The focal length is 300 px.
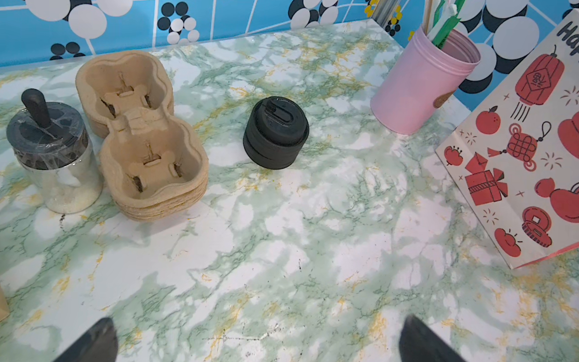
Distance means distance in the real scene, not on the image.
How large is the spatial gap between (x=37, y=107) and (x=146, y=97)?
0.559 ft

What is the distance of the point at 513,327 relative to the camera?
453 mm

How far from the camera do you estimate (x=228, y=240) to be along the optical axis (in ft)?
1.257

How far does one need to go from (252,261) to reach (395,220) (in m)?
0.230

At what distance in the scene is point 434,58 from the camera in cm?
48.5

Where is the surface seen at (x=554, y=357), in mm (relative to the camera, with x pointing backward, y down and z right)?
(-449, 210, 333)

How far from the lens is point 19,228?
0.309 meters

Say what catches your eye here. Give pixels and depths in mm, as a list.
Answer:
- table (273, 259): 391 mm

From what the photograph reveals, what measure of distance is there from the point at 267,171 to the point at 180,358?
0.244 meters

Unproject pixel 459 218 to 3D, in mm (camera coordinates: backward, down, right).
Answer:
(-530, 53, 267)

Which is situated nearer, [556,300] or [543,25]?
[556,300]

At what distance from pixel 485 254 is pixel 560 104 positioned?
21.6cm

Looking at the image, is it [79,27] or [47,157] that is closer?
[47,157]

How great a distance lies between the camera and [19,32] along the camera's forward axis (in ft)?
1.315

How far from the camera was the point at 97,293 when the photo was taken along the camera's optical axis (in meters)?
0.307

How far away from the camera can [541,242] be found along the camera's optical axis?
1.547 ft

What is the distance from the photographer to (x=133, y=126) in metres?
0.332

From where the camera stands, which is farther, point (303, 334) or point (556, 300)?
point (556, 300)
